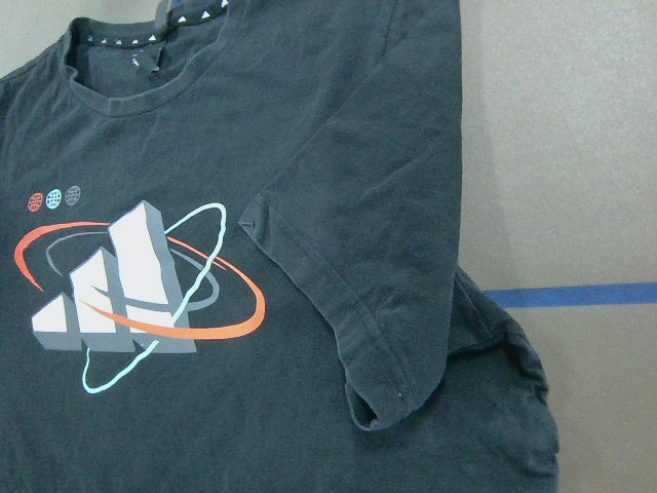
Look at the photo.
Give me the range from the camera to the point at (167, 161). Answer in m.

0.368

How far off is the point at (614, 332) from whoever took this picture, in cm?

22.9

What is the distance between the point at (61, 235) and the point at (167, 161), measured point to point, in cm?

11.8

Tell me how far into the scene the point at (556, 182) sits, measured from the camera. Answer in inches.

10.1

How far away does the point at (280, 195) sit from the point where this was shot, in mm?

315

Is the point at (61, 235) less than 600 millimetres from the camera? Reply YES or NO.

YES

